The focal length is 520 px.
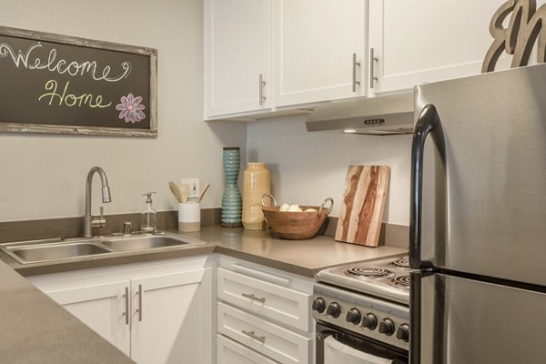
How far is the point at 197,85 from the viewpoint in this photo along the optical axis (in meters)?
2.94

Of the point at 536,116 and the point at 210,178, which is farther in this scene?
the point at 210,178

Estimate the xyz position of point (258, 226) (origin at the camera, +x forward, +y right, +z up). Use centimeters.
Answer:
(281, -8, -24)

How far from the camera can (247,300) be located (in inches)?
84.8

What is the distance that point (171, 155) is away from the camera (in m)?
2.87

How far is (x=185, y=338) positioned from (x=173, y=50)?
1.53 m

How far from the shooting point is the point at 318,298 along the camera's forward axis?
5.80 feet

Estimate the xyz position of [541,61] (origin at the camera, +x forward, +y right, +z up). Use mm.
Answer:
(1250, 652, 292)

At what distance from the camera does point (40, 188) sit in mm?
2455

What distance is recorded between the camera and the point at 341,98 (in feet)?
6.72

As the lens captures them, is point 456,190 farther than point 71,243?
No

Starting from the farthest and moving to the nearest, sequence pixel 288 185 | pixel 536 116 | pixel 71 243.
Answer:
pixel 288 185, pixel 71 243, pixel 536 116

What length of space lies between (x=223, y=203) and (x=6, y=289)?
5.99ft

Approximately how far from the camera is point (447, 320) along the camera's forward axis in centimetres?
121

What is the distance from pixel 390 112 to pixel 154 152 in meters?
1.51

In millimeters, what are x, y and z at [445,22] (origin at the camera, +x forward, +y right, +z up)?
(1693, 566, 524)

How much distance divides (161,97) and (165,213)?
0.64 meters

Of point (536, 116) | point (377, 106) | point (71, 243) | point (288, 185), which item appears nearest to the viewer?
point (536, 116)

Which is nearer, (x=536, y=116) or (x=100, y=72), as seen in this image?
(x=536, y=116)

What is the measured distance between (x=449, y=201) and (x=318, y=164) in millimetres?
1510

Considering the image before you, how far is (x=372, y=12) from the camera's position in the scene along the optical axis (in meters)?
1.93

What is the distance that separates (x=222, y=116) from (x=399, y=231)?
1174 millimetres

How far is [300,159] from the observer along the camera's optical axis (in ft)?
9.16
